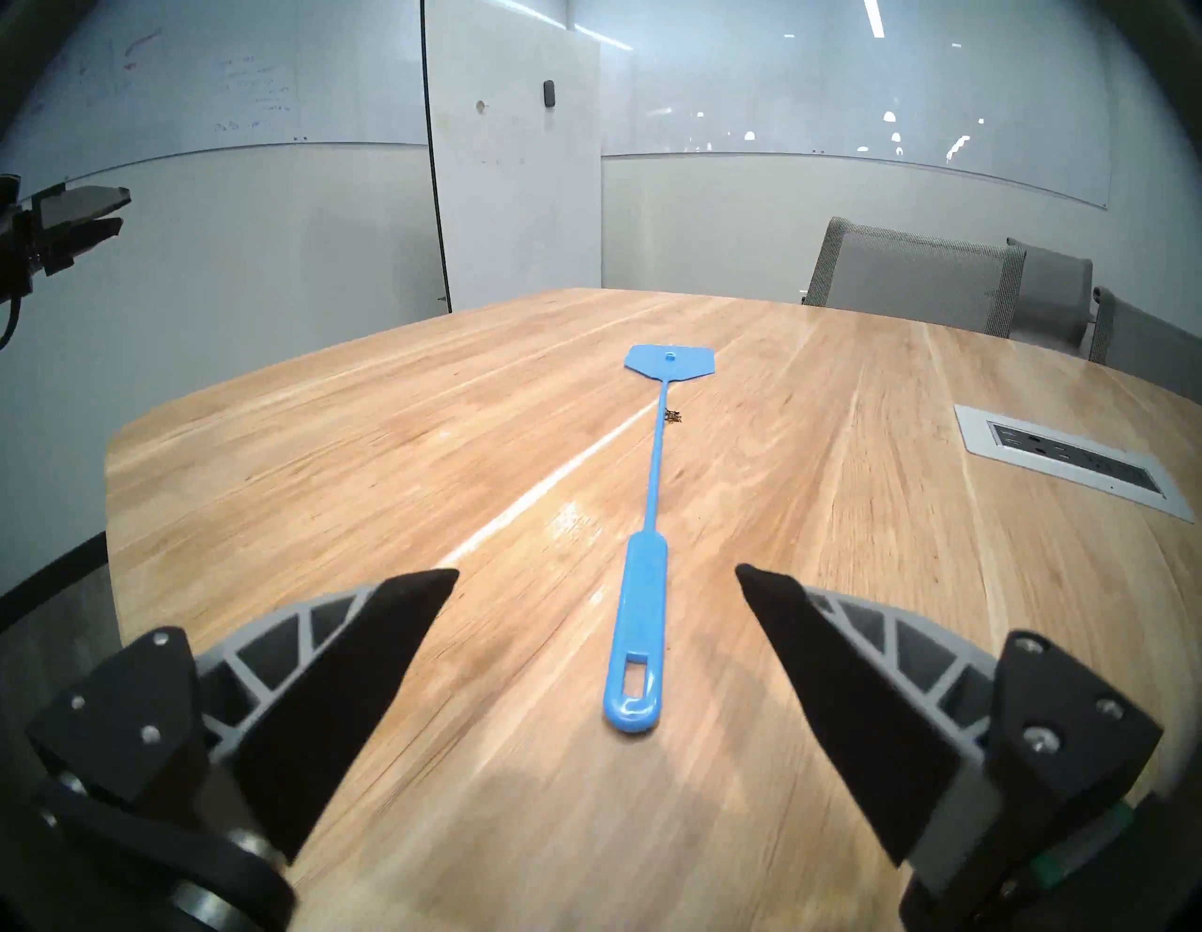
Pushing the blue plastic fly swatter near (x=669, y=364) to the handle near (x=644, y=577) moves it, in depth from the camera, closer
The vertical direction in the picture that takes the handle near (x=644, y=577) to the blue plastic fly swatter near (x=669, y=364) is up.
